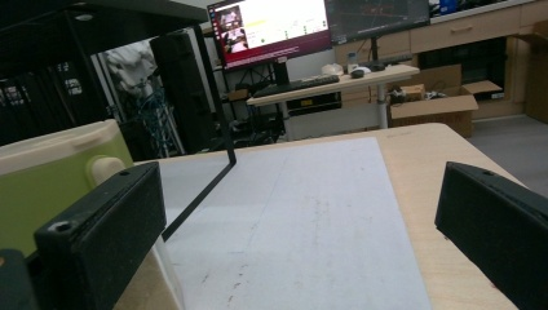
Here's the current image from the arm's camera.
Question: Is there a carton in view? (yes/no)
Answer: yes

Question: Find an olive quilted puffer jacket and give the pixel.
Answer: I can't answer that: there isn't an olive quilted puffer jacket in the photo.

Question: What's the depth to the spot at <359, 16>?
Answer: 1.45 m

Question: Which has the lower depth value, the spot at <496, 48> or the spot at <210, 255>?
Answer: the spot at <210, 255>

